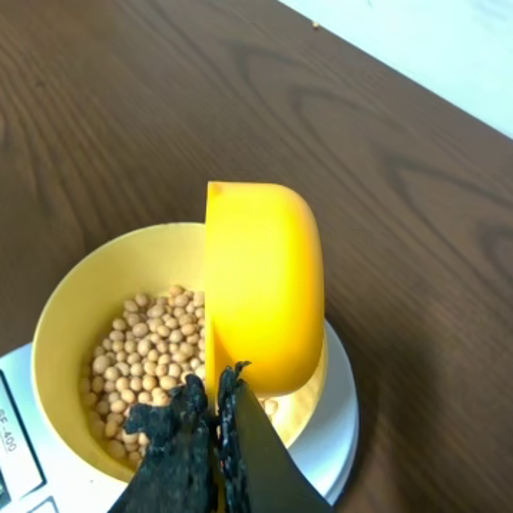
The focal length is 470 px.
### Work out how long the yellow scoop seen at 268,288 is. Give it in centimeters.
5.6 cm

